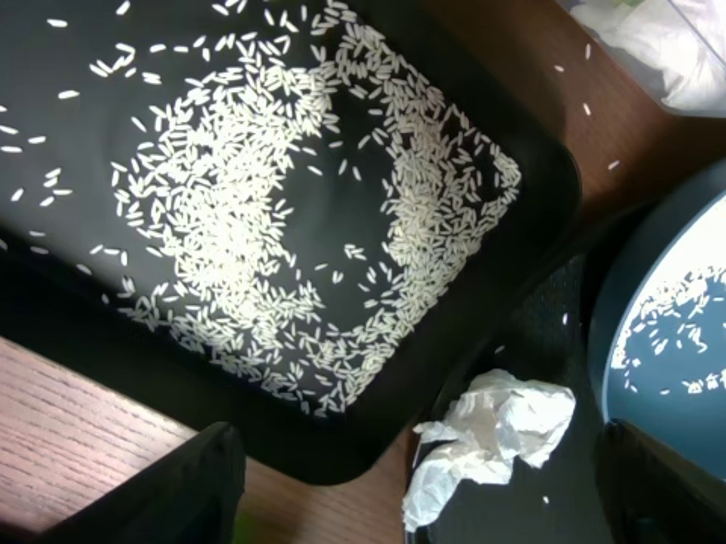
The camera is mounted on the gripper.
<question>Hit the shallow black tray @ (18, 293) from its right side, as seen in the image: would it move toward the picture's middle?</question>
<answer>no</answer>
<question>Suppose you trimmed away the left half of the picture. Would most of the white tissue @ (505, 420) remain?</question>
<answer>yes</answer>
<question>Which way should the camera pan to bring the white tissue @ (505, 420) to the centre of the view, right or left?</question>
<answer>right</answer>
